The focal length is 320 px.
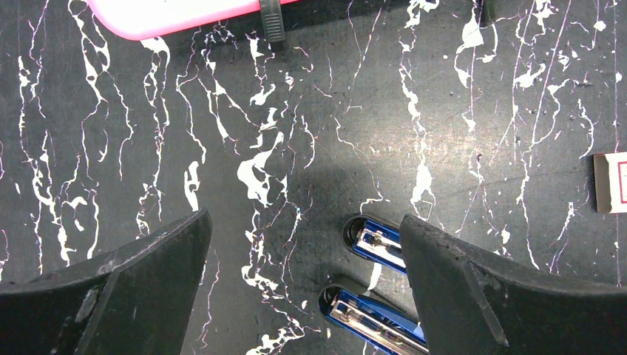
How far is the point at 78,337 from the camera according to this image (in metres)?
0.066

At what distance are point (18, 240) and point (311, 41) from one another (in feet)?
1.018

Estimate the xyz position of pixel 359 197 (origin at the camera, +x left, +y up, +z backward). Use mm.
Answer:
(-39, -13, -238)

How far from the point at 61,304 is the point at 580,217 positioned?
280 mm

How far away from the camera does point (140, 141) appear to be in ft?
0.863

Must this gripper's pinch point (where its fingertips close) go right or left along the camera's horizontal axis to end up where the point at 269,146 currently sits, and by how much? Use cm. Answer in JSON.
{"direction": "left", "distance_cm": 2.7}

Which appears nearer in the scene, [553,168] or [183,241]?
[183,241]

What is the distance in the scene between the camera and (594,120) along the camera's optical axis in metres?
0.213

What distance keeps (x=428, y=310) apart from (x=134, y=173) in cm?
24.7

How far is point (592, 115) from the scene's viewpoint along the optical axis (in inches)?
8.37

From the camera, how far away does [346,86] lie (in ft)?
0.777

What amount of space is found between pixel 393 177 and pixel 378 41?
0.099 m

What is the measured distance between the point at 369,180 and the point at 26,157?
0.299 meters

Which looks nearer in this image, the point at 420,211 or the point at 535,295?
the point at 535,295

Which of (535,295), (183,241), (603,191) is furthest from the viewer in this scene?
(603,191)

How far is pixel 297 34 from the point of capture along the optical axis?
0.241 m

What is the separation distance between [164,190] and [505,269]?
0.247 meters

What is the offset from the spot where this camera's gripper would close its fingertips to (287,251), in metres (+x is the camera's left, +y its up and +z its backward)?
(0.013, -0.037, -0.098)

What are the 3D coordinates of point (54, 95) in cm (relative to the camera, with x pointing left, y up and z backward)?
(22.0, 7.4, -27.4)

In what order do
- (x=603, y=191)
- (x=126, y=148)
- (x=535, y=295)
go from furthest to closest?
1. (x=126, y=148)
2. (x=603, y=191)
3. (x=535, y=295)

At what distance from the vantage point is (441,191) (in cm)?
22.9

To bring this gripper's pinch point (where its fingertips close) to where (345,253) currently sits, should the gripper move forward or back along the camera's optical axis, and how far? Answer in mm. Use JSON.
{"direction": "forward", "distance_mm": 91}

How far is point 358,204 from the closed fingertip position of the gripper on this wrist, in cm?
9.7

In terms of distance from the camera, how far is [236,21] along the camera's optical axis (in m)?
0.248

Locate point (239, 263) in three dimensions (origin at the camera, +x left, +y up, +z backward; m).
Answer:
(0.054, -0.066, -0.254)

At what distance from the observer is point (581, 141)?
21.4 centimetres

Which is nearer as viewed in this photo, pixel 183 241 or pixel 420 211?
pixel 183 241
